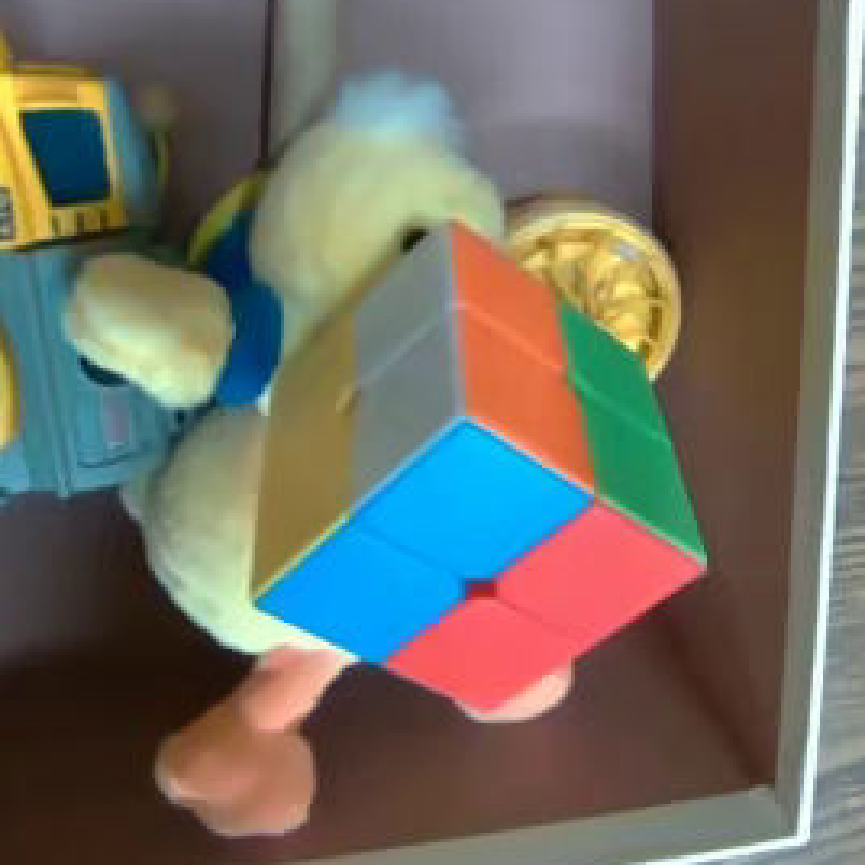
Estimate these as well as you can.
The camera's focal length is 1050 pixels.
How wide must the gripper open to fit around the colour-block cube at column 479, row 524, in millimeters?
70 mm
